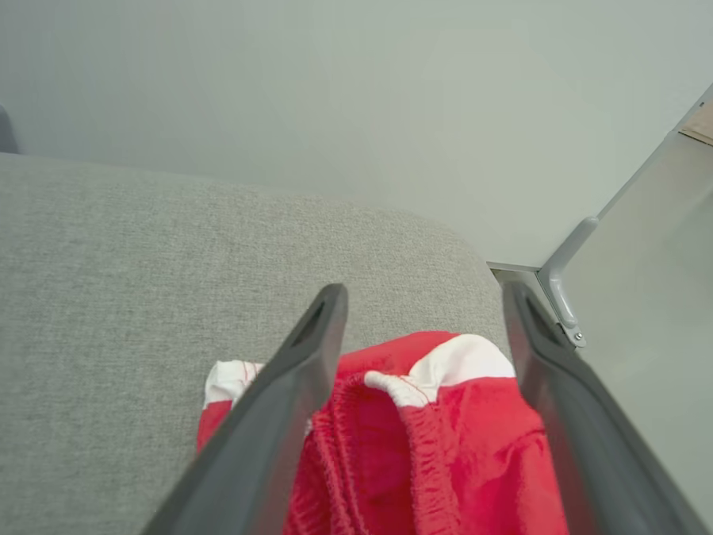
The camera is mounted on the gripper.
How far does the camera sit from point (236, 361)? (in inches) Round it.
Somewhere near 7 inches.
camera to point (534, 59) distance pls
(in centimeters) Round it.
The depth is 52 centimeters.
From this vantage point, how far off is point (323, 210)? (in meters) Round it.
It's about 0.31 meters away.
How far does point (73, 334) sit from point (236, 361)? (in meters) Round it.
Around 0.07 meters, point to point.
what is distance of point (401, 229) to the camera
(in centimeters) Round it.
Around 33 centimeters.
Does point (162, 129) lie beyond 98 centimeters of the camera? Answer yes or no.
No.
